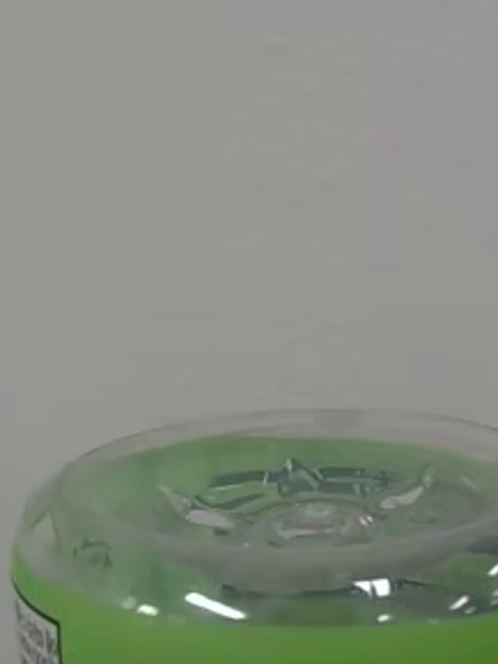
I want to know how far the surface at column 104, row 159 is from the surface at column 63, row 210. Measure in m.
0.016

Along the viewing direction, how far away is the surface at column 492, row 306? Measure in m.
0.239

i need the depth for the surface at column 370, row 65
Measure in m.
0.234

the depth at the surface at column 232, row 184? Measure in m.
0.231

